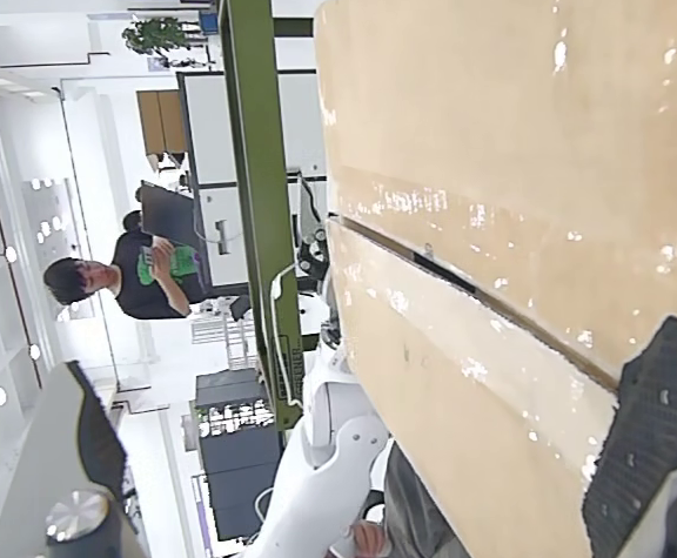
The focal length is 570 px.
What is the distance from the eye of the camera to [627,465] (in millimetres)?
80

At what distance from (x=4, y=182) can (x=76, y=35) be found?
1850 millimetres

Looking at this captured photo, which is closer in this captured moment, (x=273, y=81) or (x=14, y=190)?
(x=273, y=81)

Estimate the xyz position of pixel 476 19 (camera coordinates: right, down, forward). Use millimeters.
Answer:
(37, -71, 155)

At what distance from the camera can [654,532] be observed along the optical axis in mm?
67

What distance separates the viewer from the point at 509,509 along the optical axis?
18.7cm

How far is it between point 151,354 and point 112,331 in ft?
1.75

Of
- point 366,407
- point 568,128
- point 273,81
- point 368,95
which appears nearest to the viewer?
point 568,128

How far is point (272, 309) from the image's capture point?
818 mm

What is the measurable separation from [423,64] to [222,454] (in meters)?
5.60

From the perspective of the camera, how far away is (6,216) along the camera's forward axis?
676.3 centimetres

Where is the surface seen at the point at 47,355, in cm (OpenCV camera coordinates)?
(-347.6, 92.1, 683.9)

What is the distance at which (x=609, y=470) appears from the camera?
0.08 metres

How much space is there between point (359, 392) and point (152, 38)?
19.595 ft

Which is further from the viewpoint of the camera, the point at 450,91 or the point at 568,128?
the point at 450,91

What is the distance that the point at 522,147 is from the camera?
5.65 inches

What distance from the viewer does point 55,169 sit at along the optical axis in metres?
6.70

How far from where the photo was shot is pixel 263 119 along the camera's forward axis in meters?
0.76

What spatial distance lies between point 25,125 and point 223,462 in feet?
14.39

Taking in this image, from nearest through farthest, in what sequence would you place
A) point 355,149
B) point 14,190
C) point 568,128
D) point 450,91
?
point 568,128
point 450,91
point 355,149
point 14,190

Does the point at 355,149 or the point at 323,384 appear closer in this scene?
the point at 355,149

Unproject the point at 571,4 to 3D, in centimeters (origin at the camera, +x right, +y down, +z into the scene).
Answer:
(4.8, -5.7, 11.6)

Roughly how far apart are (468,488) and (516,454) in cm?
5.6
